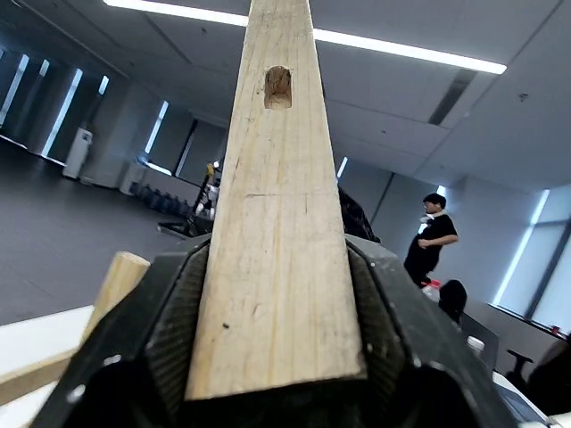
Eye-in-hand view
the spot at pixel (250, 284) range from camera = 73 mm
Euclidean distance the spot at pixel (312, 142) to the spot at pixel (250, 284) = 60 mm
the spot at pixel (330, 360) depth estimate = 62 mm
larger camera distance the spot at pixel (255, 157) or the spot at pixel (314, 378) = the spot at pixel (255, 157)
